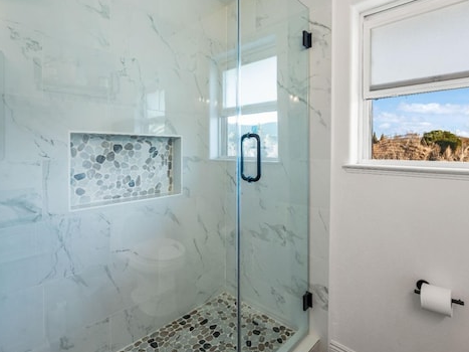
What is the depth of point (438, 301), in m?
1.26
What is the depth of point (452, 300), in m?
1.36
